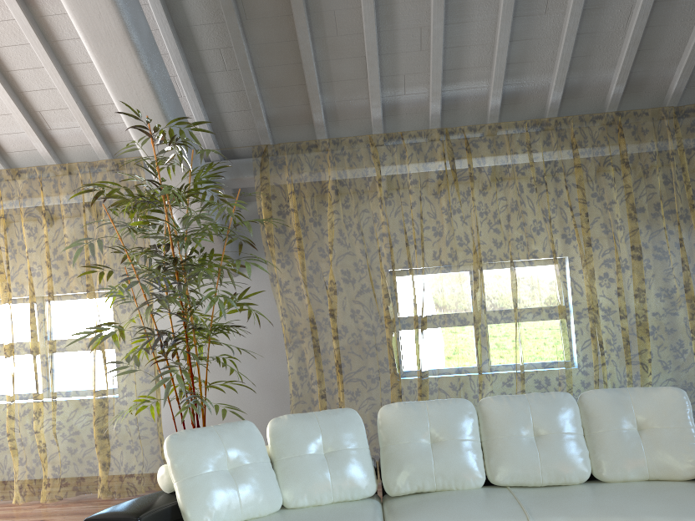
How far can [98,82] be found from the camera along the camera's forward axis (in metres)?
5.14

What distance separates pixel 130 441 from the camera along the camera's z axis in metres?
12.2

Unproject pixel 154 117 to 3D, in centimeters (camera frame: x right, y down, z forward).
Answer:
(-121, -90, 462)

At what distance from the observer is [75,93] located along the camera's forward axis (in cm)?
520

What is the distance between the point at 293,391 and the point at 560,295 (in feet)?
37.1

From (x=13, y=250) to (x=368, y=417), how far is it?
24.7ft

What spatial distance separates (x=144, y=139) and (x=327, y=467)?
2303mm

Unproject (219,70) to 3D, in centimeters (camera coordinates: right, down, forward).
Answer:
(-88, -130, 510)

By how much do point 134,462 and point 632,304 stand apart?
780 cm

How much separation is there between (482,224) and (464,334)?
1703mm

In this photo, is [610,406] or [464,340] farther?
[464,340]

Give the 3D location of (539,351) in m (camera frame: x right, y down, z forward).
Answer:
(2.75, 1.32, 10.72)

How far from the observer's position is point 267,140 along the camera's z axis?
565 cm

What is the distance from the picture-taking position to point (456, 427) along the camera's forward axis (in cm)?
348

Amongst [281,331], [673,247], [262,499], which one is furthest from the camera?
[673,247]

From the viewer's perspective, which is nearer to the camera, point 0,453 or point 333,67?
point 333,67

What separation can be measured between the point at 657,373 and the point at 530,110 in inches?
242

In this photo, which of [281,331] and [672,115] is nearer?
[281,331]

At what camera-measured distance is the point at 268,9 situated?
4.68m

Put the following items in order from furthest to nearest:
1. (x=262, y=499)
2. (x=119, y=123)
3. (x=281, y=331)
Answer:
(x=281, y=331) > (x=119, y=123) > (x=262, y=499)

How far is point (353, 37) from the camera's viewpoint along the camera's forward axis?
4900mm

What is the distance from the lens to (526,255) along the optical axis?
36.1ft

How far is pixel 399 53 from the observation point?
5.05m
